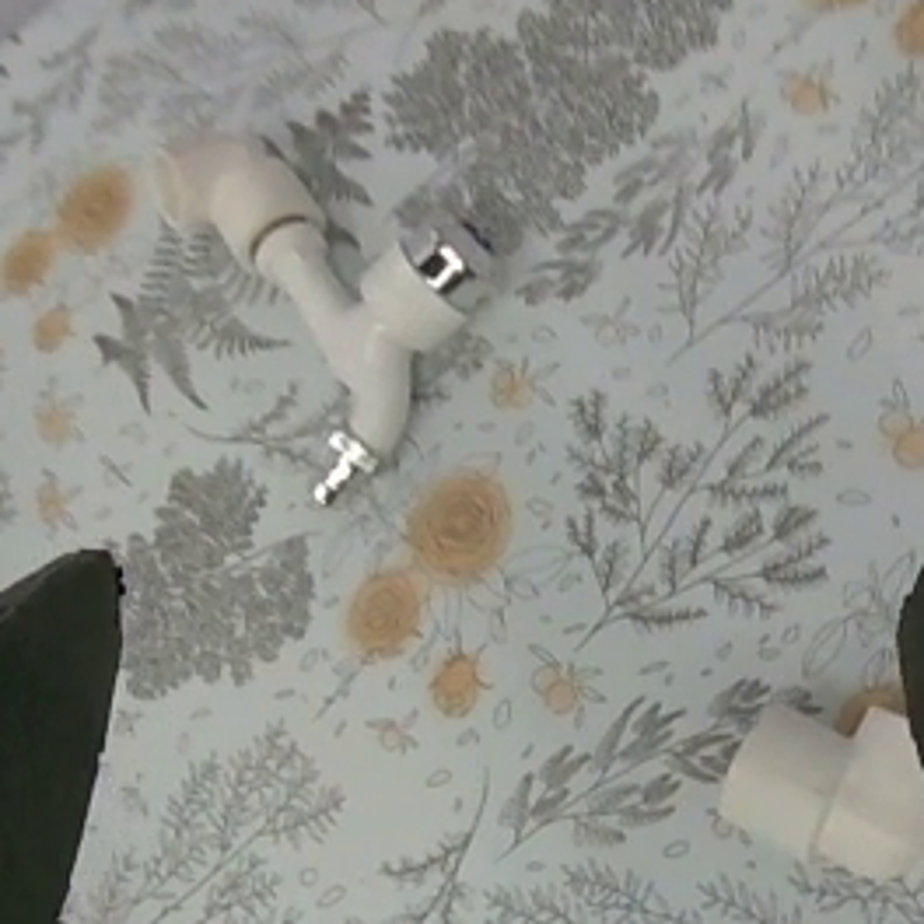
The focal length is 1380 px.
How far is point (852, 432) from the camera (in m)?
0.436
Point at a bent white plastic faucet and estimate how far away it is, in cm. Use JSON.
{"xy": [320, 285], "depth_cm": 51.1}
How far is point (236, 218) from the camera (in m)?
0.518
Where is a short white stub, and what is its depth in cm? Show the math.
Location: (813, 775)
Endpoints: (828, 864), (832, 724)
Size in the image = sqrt((832 - 828)**2 + (864 - 724)**2) = 140 px
Real size ~ 3.8 cm
Depth = focal length * real size / size in the image = 1380 * 3.8 / 140 = 37.5 cm
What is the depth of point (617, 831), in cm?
43.1
